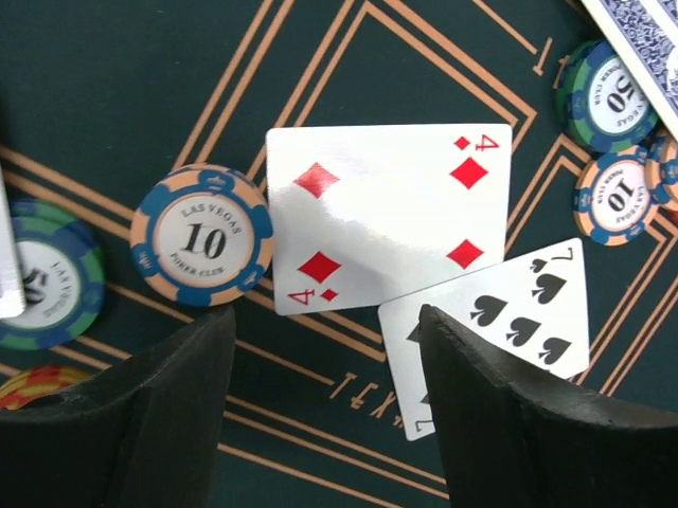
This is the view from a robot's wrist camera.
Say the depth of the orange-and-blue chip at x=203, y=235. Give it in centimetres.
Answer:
13.0
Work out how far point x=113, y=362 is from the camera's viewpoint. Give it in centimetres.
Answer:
14.9
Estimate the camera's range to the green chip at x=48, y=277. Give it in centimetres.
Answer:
12.9
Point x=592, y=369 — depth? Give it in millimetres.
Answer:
204
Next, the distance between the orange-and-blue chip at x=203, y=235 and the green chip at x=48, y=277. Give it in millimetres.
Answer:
46
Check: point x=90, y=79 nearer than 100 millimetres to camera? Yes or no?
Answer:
no
